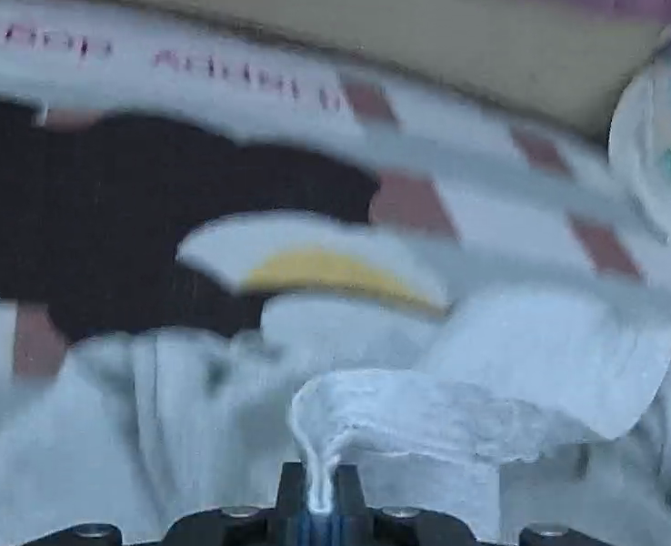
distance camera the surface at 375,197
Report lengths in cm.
45.2 cm
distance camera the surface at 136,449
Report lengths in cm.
23.9 cm
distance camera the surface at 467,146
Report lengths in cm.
57.3 cm
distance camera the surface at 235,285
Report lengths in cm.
33.9 cm
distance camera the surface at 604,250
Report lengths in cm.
54.9 cm
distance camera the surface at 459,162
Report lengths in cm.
54.2 cm
